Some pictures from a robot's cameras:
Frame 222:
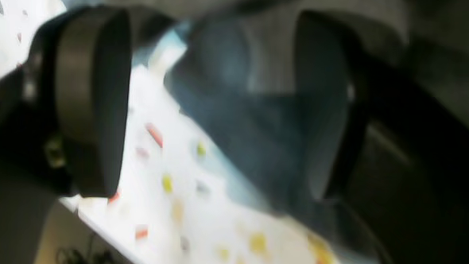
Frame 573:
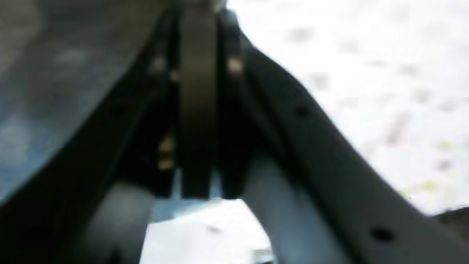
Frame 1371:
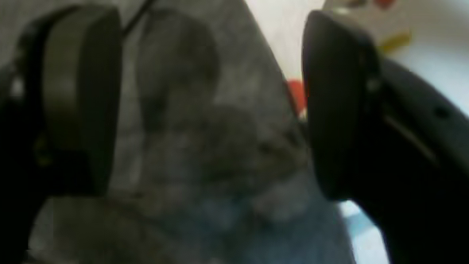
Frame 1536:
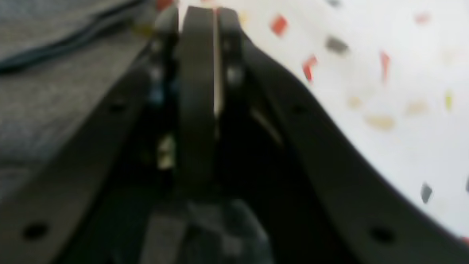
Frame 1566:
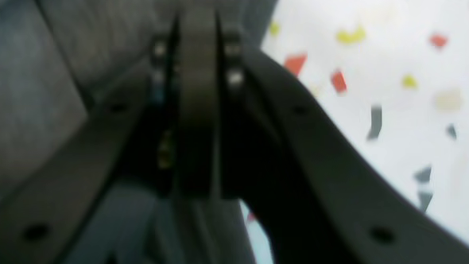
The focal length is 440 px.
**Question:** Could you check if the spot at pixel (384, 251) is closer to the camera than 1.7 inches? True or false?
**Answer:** False

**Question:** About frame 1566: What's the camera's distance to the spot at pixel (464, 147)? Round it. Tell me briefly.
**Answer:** I'd say 7 inches.

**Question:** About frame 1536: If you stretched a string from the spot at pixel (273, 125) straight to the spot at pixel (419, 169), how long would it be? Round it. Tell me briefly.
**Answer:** Roughly 5 inches.

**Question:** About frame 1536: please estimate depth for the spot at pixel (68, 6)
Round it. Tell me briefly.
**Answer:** Depth: 7 inches.

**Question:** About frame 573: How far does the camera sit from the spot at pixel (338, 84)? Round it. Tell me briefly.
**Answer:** Its depth is about 8 inches.

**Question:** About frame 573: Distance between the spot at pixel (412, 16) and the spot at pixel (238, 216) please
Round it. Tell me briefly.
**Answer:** 5 inches

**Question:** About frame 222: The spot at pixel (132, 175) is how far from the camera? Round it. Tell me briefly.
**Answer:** Maybe 9 inches.

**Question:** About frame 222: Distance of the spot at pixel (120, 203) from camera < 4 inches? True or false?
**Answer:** False

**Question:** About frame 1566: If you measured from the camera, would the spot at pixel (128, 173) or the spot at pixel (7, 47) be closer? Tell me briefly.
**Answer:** Looks like the spot at pixel (128, 173).

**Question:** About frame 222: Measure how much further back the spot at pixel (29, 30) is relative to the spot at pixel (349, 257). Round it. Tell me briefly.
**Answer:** About 3 inches further away.

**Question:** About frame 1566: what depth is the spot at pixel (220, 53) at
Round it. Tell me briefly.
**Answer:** Somewhere near 4 inches.

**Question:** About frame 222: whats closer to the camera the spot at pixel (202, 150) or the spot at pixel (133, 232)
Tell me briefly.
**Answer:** It looks like the spot at pixel (202, 150) is nearer.

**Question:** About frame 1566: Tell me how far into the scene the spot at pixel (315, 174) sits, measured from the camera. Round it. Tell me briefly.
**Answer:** Depth: 3 inches.

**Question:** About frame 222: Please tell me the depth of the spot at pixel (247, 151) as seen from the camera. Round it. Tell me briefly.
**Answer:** Somewhere near 6 inches.

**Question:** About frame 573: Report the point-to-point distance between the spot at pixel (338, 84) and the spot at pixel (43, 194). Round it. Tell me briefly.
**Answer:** The distance is about 6 inches.

